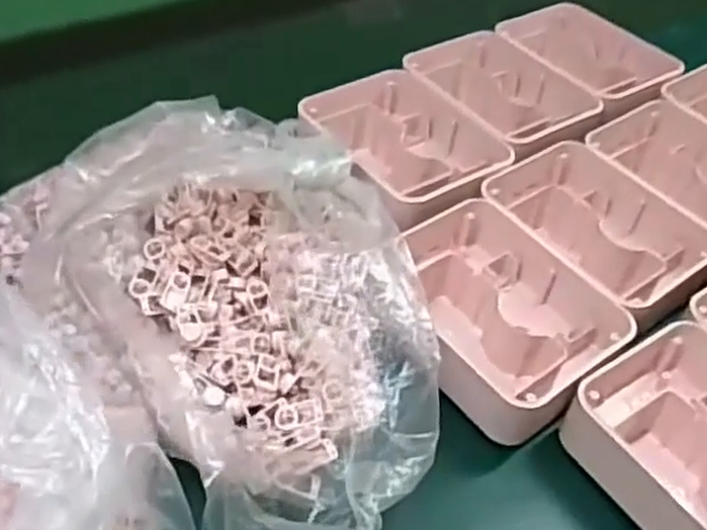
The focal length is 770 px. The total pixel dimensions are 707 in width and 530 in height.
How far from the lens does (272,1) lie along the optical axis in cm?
68.6

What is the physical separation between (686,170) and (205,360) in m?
0.340

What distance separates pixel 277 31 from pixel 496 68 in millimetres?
205

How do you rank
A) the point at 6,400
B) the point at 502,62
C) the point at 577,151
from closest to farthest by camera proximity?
the point at 6,400, the point at 577,151, the point at 502,62

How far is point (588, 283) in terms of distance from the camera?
1.419 feet

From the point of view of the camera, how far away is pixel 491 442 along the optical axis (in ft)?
1.328

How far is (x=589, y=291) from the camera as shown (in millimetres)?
432

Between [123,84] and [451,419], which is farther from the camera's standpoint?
[123,84]

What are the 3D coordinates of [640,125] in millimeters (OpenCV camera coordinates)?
(213, -103, 571)

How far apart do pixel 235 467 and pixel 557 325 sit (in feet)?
0.689

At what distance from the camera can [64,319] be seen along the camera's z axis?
37.9cm

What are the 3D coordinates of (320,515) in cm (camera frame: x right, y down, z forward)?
(-1.5, 11.1, 34.3)

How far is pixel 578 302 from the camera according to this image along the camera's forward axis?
0.440 m

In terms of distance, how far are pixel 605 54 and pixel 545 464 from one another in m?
0.370

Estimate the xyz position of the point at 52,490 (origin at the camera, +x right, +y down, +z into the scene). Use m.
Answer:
(-0.109, 0.081, 0.279)

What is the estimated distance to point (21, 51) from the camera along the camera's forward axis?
1.942 feet

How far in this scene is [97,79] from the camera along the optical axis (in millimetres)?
635

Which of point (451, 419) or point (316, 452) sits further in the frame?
point (451, 419)

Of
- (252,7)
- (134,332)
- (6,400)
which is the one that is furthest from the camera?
(252,7)

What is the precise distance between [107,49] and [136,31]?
0.028 meters

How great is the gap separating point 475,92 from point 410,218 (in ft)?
0.506

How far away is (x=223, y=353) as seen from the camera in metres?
0.396

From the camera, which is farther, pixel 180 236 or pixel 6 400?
pixel 180 236
